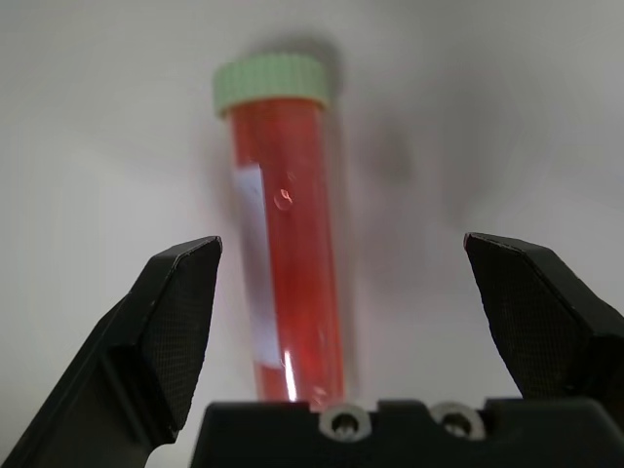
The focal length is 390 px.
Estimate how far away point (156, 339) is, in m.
0.07
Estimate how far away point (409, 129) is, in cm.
11.9
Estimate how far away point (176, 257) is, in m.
0.08
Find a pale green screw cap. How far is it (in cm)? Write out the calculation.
Location: (263, 77)
Edge pixels: (213, 87), (326, 77)
Size in pixels = sqrt((326 - 213)**2 + (87 - 77)**2) = 113 px
Real size ~ 3.2 cm
Distance = focal length * real size / size in pixels = 390 * 3.2 / 113 = 11.0 cm
